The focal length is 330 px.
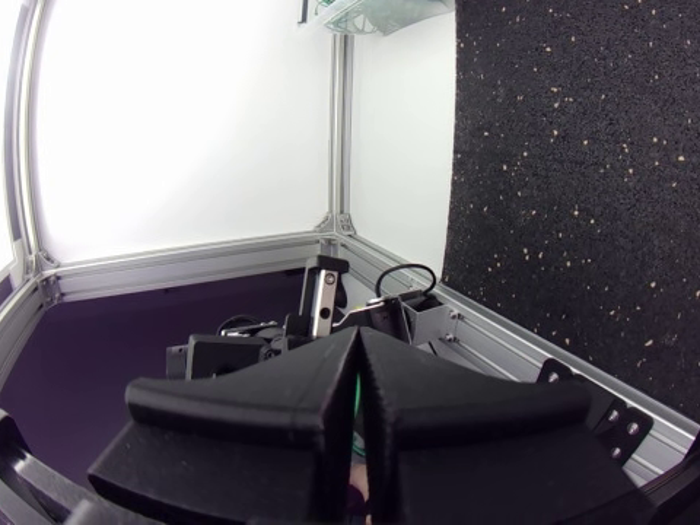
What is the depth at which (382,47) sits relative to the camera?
0.556 m

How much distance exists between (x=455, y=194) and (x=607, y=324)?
276 mm

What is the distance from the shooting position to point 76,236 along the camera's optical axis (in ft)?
1.787

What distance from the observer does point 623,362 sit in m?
0.251

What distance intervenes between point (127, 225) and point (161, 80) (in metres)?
0.316

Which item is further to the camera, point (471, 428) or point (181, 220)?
point (181, 220)

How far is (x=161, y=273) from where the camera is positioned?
627mm

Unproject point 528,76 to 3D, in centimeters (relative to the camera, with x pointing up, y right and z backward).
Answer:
(21.5, 20.7, -30.1)

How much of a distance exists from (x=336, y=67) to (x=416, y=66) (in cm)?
26.2

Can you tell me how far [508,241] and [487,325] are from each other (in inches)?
4.48

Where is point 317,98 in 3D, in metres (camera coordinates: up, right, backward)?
(0.380, -0.079, -0.702)

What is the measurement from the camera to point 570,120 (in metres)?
0.270

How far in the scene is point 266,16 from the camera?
581 mm

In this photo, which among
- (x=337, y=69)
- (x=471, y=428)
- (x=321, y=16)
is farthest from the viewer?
(x=337, y=69)

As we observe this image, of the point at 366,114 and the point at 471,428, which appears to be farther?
the point at 366,114

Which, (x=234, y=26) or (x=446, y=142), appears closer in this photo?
(x=446, y=142)

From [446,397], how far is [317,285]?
151 mm

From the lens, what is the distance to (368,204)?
2.312ft

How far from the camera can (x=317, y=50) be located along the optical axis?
2.166 feet

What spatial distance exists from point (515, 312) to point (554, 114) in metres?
0.250

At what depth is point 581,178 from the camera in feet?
0.911

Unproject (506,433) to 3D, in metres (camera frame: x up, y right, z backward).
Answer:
(-0.025, 0.022, -0.039)

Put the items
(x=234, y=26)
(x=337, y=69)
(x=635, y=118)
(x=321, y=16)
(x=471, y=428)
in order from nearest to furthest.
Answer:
(x=471, y=428)
(x=635, y=118)
(x=321, y=16)
(x=234, y=26)
(x=337, y=69)
